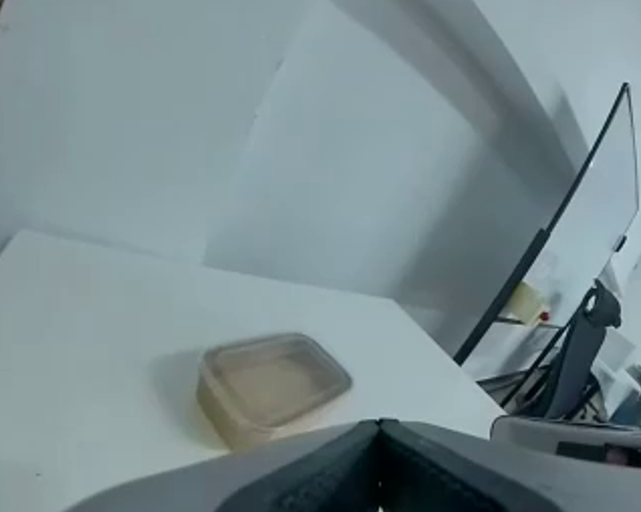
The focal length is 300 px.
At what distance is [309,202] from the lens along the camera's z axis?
751 mm

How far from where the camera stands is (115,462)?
189 millimetres

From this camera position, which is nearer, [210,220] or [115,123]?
[115,123]

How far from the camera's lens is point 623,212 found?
1059mm

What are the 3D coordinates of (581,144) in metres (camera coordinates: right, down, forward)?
(0.983, -0.456, 0.882)

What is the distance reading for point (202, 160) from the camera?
44.7 cm

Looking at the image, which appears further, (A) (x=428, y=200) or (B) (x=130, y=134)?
(A) (x=428, y=200)

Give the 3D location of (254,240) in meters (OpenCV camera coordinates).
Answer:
(-0.159, -0.037, 0.740)

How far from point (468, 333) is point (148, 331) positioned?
5.087 feet

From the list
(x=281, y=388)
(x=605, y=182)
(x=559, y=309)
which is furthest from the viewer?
(x=559, y=309)

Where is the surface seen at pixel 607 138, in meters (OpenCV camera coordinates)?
(0.862, -0.386, 0.659)

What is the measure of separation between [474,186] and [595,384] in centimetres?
168.6

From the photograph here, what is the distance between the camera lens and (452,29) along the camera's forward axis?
0.638m

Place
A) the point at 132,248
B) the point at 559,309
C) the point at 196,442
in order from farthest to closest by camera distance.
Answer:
the point at 559,309 > the point at 132,248 > the point at 196,442

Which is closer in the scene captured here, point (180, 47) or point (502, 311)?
point (180, 47)

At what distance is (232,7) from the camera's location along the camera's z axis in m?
0.358

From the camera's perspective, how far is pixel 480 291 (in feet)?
4.329

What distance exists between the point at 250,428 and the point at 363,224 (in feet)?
2.254

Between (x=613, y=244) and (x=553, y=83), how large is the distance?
1.132 m

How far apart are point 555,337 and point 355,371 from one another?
1.785m

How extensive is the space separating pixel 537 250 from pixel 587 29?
78.3 centimetres

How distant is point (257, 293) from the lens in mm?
525

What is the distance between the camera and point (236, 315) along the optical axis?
17.33 inches
